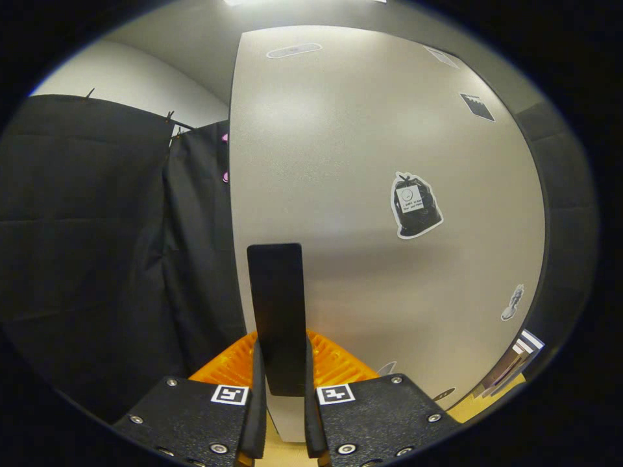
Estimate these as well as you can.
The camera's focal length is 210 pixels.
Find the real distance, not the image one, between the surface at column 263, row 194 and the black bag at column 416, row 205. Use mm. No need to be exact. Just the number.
115
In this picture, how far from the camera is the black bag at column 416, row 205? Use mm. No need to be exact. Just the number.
148
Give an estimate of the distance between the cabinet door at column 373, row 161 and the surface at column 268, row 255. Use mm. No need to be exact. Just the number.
110
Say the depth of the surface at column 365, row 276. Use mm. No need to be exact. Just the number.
151
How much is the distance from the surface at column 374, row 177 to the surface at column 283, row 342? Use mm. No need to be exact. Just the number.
146
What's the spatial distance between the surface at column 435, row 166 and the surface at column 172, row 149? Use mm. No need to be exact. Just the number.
1370
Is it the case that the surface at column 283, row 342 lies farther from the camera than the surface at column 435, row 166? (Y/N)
N.
